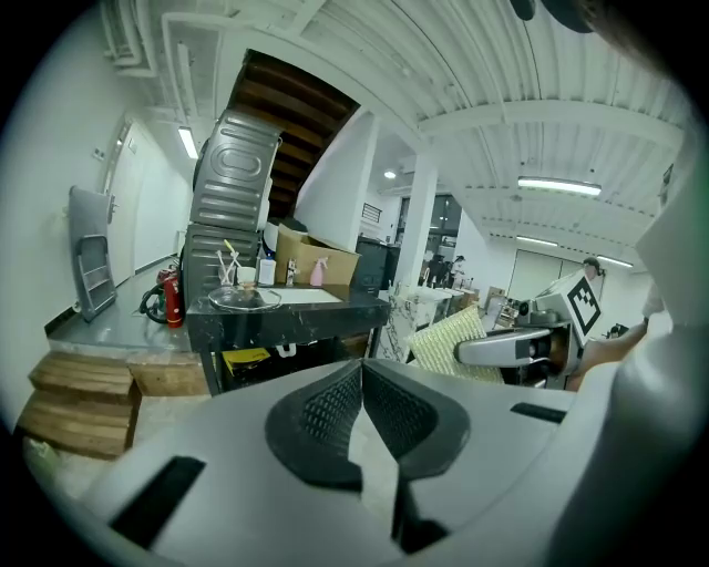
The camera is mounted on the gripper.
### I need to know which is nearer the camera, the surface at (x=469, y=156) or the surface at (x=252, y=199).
The surface at (x=252, y=199)

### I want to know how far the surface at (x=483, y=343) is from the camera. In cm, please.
Approx. 14.1 centimeters

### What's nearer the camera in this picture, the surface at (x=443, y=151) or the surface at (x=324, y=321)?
The surface at (x=324, y=321)

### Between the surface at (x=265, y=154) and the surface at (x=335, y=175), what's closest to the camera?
The surface at (x=265, y=154)

